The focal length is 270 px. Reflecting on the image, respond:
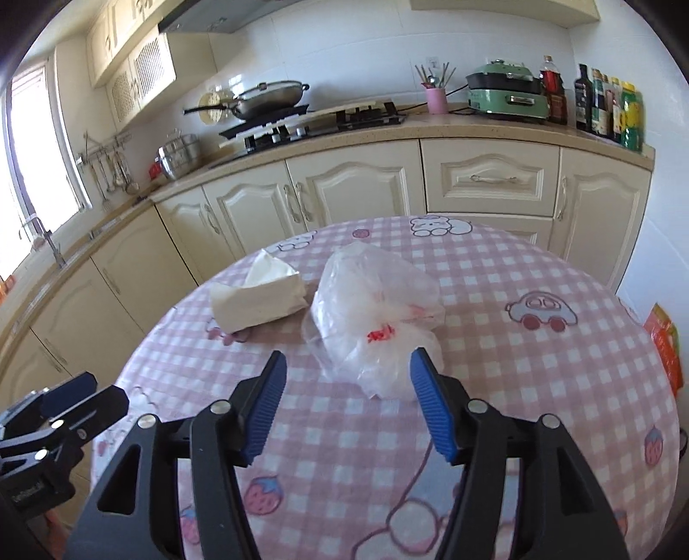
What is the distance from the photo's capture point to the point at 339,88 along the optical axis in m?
0.98

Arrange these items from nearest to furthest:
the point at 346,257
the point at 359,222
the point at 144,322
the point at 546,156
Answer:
the point at 346,257 < the point at 359,222 < the point at 546,156 < the point at 144,322

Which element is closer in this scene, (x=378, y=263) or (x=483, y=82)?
(x=378, y=263)

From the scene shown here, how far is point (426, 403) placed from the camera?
0.305 feet

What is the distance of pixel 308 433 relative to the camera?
0.16 meters

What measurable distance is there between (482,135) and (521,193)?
0.20m

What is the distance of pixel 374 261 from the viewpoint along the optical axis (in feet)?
0.61

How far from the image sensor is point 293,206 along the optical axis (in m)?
0.85

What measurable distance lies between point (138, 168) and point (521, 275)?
2.08 meters

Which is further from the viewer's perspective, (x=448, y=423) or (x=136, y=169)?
(x=136, y=169)

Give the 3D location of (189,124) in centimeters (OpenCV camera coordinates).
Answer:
(-101.9, -105.7, 124.4)

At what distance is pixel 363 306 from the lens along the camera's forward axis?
165 millimetres

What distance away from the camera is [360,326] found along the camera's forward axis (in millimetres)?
160

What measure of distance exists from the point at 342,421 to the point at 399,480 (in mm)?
55

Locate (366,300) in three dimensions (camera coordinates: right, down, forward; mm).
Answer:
(12, 8, 168)

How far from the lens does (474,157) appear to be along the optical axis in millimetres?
577

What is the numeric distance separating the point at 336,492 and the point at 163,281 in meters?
1.36

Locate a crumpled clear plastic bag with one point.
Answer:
[379,319]
